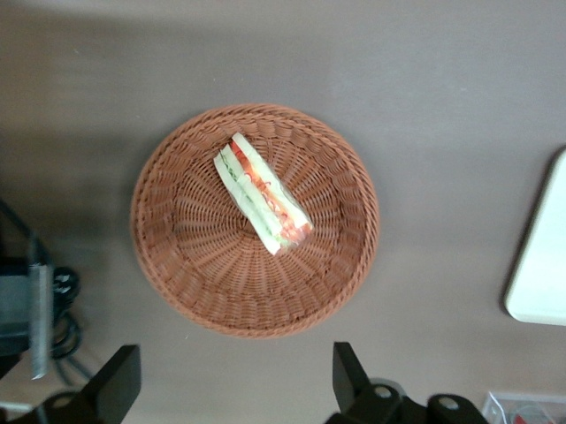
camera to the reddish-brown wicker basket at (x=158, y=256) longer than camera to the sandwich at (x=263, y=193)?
yes

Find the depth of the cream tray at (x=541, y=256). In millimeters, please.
492 mm

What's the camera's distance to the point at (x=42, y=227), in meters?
0.456 m

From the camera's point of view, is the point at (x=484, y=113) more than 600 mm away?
no

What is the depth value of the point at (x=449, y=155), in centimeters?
44.8 cm

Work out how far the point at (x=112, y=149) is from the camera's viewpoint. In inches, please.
16.9 in

